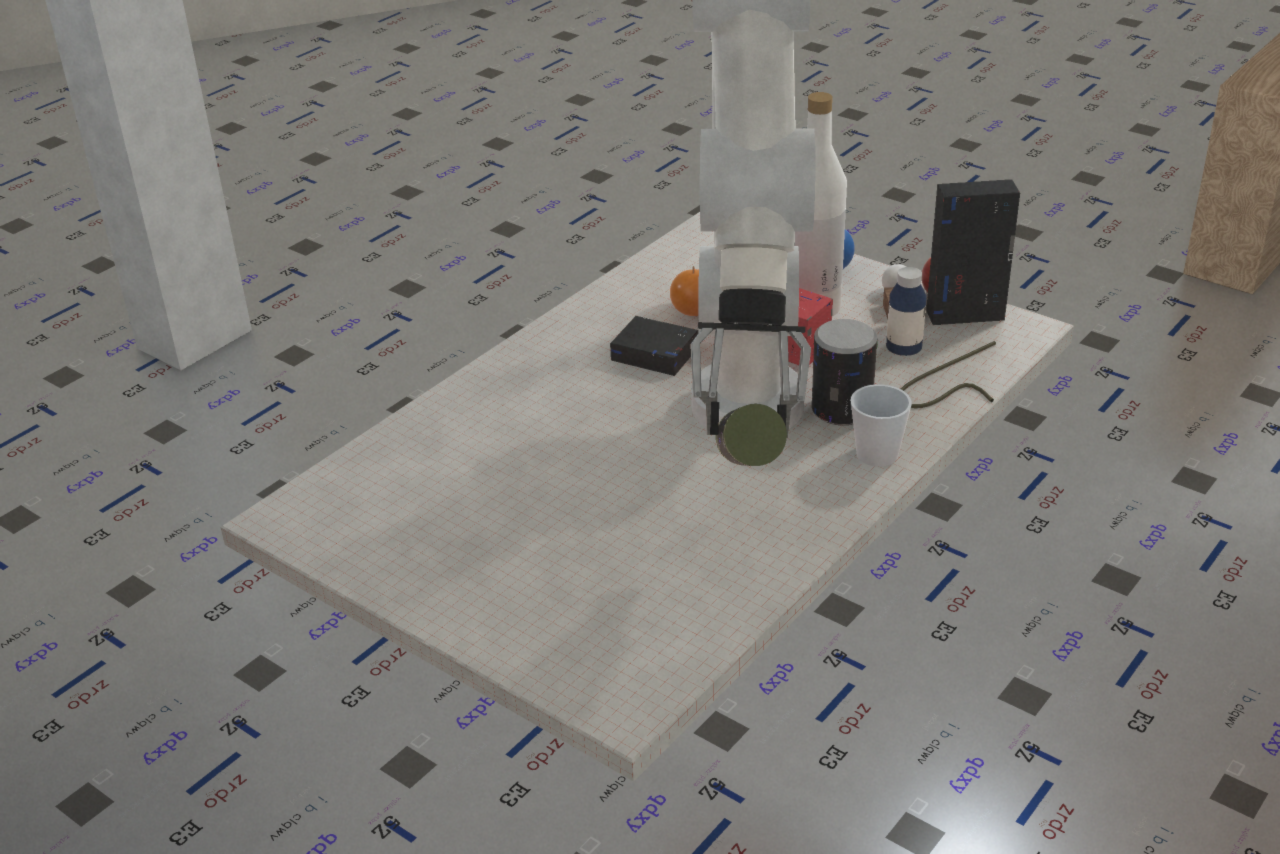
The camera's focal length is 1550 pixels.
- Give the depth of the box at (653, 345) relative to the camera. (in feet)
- approx. 6.5 ft
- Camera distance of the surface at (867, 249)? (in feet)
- approx. 12.1 ft
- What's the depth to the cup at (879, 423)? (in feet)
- approx. 5.8 ft
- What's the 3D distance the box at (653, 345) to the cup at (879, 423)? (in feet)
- approx. 1.2 ft
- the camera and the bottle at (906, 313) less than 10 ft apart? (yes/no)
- yes
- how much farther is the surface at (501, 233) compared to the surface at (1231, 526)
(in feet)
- approx. 3.3 ft
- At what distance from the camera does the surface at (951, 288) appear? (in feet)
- approx. 6.6 ft
